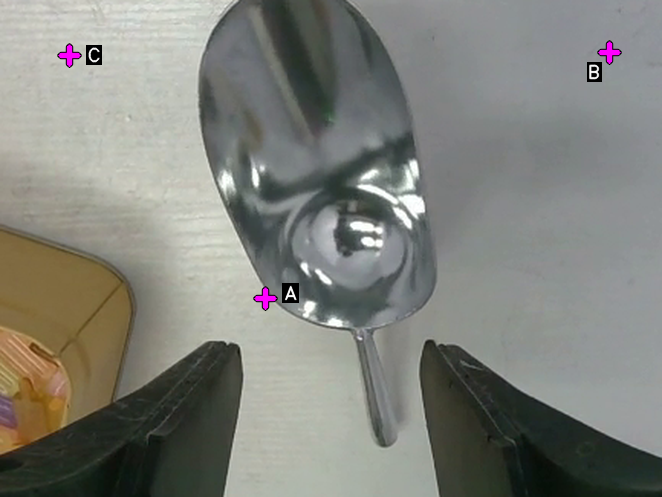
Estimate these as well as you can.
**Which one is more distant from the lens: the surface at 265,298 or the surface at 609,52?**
The surface at 265,298

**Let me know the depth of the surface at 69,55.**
8.2 inches

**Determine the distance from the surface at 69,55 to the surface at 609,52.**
7.2 inches

